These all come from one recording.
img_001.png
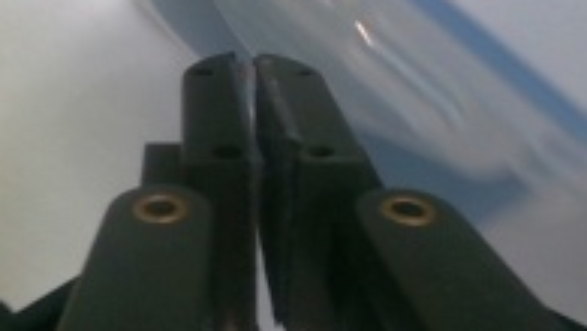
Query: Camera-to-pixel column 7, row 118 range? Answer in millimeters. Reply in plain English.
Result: In this image, the depth of pixel column 7, row 118 is roughly 150 mm.
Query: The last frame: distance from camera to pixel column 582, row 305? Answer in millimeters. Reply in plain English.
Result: The camera sees pixel column 582, row 305 at a depth of 170 mm.
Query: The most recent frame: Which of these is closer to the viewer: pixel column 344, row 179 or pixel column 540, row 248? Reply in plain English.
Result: The nearer to the camera, of pixel column 344, row 179 and pixel column 540, row 248, is pixel column 344, row 179.
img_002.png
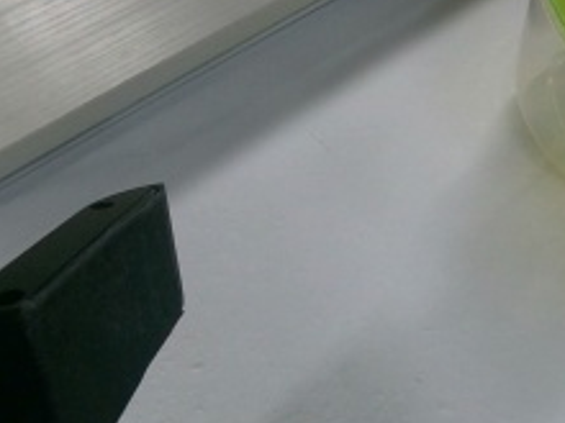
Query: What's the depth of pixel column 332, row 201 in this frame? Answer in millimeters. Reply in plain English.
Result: The distance from the camera to pixel column 332, row 201 is 179 mm.
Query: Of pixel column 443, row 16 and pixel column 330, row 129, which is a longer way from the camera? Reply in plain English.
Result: Comparing how far pixel column 443, row 16 and pixel column 330, row 129 are from the camera, the farther is pixel column 443, row 16.
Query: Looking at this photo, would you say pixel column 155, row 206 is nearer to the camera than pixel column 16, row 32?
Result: yes
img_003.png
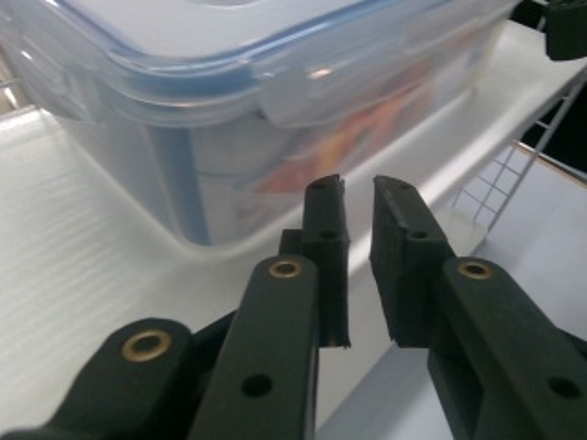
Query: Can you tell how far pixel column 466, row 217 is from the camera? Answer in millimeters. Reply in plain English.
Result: The camera is separated from pixel column 466, row 217 by 401 mm.
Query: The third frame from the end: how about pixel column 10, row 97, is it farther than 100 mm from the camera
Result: yes
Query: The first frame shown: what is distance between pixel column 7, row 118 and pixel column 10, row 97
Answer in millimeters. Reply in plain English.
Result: Straight-line distance, pixel column 7, row 118 to pixel column 10, row 97: 6 mm.
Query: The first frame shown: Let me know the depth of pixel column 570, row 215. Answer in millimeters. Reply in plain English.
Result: Pixel column 570, row 215 sits 182 mm from the camera.
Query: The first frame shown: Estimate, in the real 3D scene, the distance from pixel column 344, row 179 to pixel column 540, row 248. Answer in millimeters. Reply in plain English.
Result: The vector from pixel column 344, row 179 to pixel column 540, row 248 has a length of 105 mm.
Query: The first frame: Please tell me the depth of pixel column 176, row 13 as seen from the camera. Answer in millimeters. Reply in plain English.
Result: Measured from the camera, pixel column 176, row 13 is 176 mm away.
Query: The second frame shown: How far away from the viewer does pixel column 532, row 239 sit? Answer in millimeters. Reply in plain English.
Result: Pixel column 532, row 239 sits 161 mm from the camera.
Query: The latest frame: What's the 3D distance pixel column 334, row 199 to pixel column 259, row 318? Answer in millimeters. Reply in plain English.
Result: Measured point to point, pixel column 334, row 199 and pixel column 259, row 318 are 49 mm apart.
